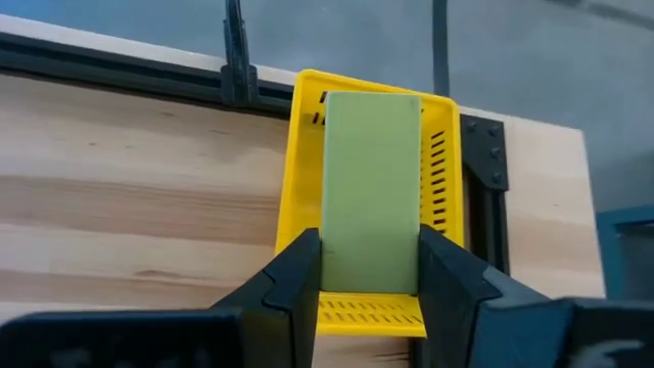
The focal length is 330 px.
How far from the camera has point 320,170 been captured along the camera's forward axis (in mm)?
253

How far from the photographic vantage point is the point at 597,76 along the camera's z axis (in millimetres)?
1691

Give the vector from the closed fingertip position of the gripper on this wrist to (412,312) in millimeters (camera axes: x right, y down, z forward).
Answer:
(40, 62, 99)

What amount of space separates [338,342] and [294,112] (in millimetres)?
159

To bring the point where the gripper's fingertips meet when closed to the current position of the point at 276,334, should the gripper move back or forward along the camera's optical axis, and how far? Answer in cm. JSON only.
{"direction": "back", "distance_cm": 5.7}

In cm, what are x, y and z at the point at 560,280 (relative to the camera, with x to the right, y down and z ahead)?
(19.7, 8.3, 28.3)

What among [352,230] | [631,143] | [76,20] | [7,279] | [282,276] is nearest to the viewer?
[282,276]

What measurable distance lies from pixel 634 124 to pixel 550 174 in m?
1.92

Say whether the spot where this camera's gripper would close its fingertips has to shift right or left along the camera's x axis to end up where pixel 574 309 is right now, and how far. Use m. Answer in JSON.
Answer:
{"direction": "right", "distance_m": 0.017}

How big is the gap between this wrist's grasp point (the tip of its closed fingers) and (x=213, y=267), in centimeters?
15.2

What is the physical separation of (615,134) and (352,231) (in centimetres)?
206.5

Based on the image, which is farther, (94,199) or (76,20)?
(76,20)

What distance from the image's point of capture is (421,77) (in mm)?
1401

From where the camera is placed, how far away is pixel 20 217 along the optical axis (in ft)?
0.67

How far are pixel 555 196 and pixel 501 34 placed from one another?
5.279 feet

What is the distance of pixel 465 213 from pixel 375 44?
1278mm

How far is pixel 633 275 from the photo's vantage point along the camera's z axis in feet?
3.52

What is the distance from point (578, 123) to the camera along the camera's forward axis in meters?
1.57

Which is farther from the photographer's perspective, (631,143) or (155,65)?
(631,143)

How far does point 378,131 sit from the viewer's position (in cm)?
10.5

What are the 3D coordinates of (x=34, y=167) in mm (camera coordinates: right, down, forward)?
(-196, -12, 214)

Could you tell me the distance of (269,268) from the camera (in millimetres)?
76

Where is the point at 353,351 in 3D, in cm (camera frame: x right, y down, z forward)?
(1.4, 11.6, 23.0)

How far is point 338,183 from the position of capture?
0.10m

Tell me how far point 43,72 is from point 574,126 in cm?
190.4

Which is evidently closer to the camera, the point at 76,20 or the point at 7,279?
the point at 7,279

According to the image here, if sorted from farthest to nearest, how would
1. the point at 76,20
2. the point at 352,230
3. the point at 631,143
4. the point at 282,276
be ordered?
the point at 631,143, the point at 76,20, the point at 352,230, the point at 282,276
